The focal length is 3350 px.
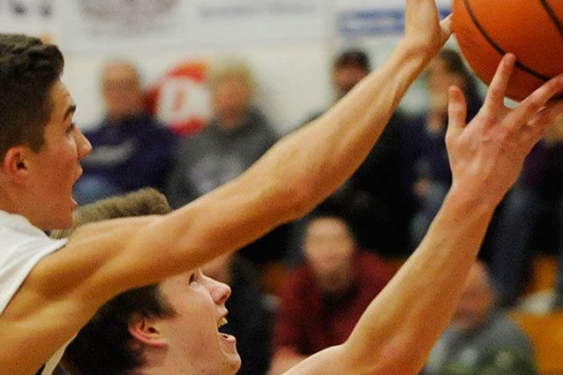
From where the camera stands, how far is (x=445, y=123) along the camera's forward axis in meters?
20.5

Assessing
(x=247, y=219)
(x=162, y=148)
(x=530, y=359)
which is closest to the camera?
(x=247, y=219)

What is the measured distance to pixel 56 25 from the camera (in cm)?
2507

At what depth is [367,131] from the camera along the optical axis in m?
5.90

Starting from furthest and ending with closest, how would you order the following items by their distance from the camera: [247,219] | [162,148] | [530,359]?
[162,148], [530,359], [247,219]

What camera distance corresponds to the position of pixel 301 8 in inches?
944

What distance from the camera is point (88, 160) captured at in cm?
2249

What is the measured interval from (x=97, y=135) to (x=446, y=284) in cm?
1669

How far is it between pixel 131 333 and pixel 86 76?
1757cm

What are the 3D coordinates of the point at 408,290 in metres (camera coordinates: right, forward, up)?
(0.24, 6.22, -0.19)

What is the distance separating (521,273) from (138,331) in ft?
43.9

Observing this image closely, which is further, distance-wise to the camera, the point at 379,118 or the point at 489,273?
the point at 489,273

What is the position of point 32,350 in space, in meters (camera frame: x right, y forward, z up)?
(-0.45, 6.07, -0.30)

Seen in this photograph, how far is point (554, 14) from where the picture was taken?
6.84 m

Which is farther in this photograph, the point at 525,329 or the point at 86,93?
the point at 86,93

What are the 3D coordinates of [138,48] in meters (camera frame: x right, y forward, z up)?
(-1.05, 24.67, 1.02)

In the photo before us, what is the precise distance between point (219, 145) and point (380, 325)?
15.7 m

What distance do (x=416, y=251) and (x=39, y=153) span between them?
2.46ft

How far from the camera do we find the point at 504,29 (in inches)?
272

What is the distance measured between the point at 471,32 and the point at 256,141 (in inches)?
588

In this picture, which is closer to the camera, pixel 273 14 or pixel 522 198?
pixel 522 198

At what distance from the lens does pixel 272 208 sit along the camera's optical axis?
19.1 ft

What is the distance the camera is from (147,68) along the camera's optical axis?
24530mm
